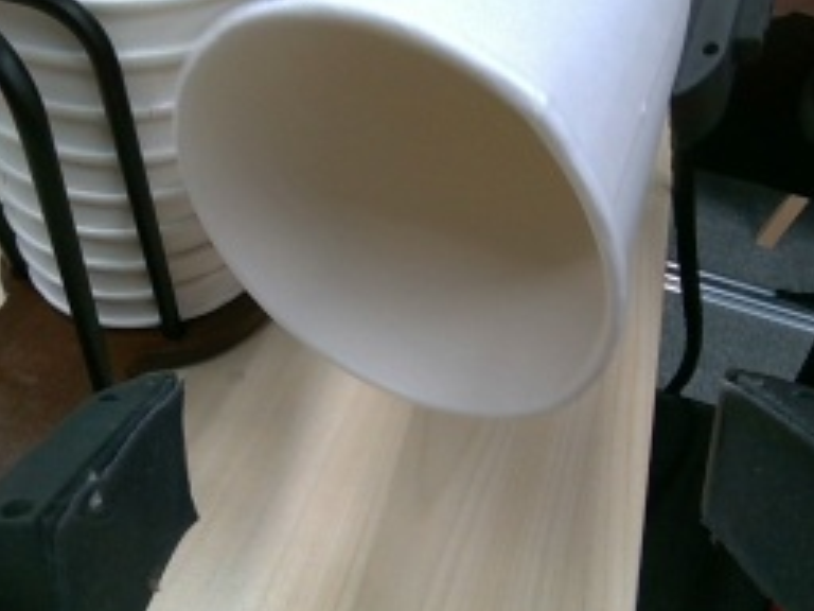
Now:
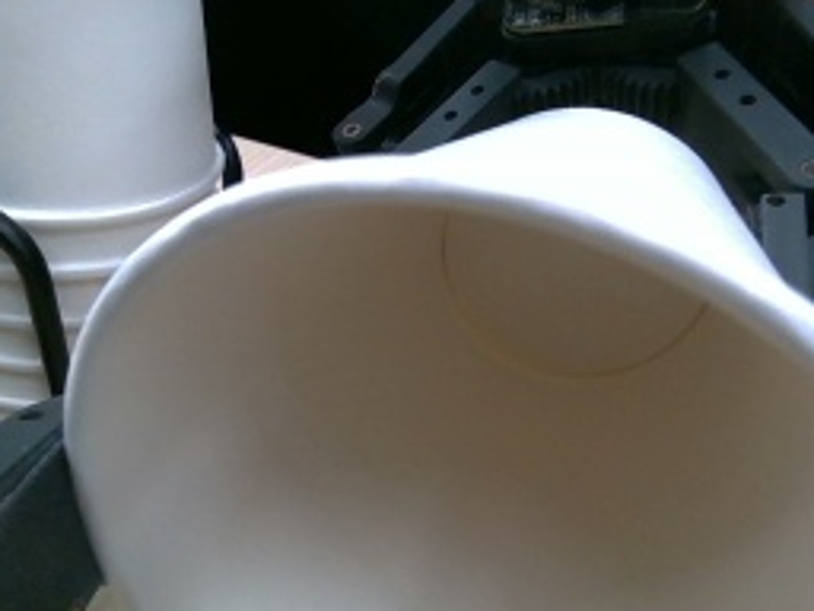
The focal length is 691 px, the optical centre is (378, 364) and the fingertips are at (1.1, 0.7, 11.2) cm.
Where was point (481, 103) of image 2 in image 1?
out of view
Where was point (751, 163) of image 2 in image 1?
out of view
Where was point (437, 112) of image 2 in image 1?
out of view
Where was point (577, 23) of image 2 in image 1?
out of view
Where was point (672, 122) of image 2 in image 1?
out of view
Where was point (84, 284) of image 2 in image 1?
[150, 72]
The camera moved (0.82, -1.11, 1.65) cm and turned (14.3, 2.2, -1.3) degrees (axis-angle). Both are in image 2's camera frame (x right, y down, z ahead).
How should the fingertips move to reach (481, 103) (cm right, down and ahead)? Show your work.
In image 1: out of view, so can't triangulate
Estimated depth: about 16.2 cm
Right of the camera = (x - centre x) * depth / focal length = (481 - 378) * 16.2 / 691 = 2.4 cm
Down from the camera = (y - centre y) * depth / focal length = (103 - 364) * 16.2 / 691 = -6.1 cm
From the fingertips = (right, down, depth) - fingertips = (2.4, -6.1, 16.2) - (1.1, 0.7, 11.2) = (1.3, -6.8, 5.0) cm
If I closed now, would that point be between the fingertips? no
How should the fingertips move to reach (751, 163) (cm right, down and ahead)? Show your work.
In image 1: out of view, so can't triangulate
Estimated depth: about 14.3 cm
Right of the camera = (x - centre x) * depth / focal length = (751 - 378) * 14.3 / 691 = 7.7 cm
Down from the camera = (y - centre y) * depth / focal length = (163 - 364) * 14.3 / 691 = -4.2 cm
From the fingertips = (right, down, depth) - fingertips = (7.7, -4.2, 14.3) - (1.1, 0.7, 11.2) = (6.6, -4.9, 3.1) cm
If I closed now, would that point be between the fingertips? no
